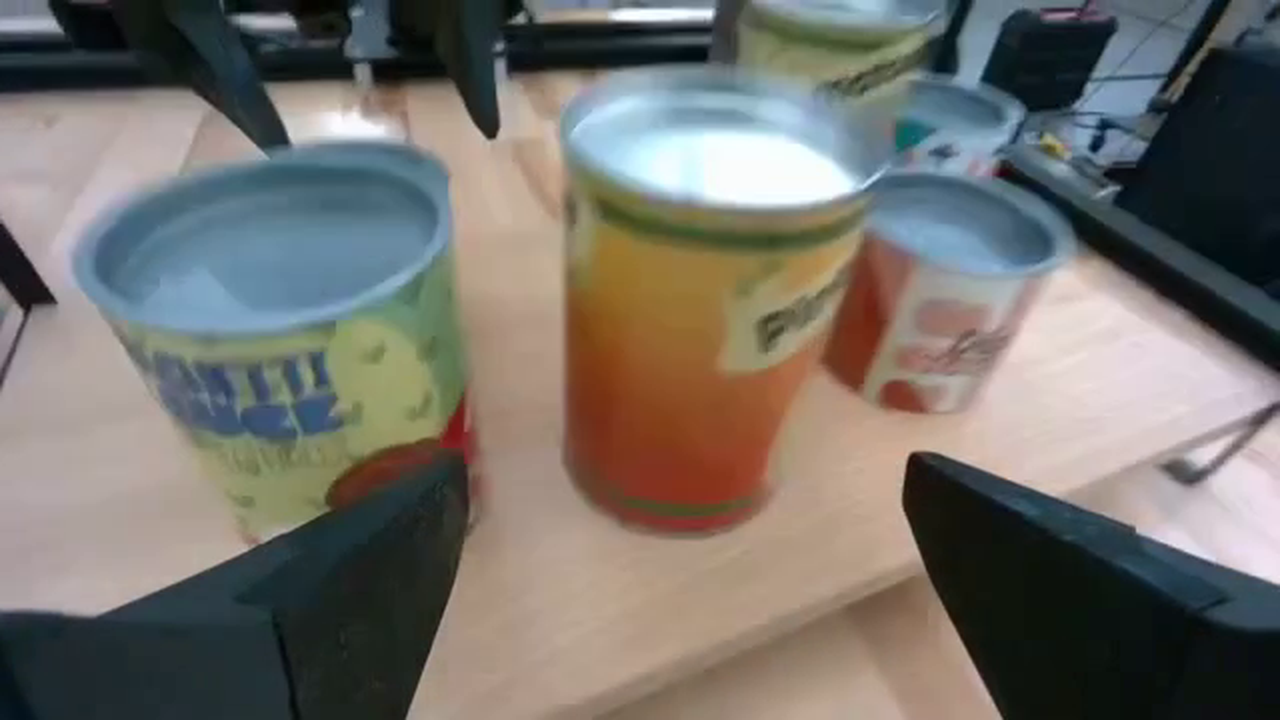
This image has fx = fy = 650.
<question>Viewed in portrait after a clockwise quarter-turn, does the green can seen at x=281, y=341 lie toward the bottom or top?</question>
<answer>top</answer>
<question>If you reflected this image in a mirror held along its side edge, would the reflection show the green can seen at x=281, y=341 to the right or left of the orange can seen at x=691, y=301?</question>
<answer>right</answer>
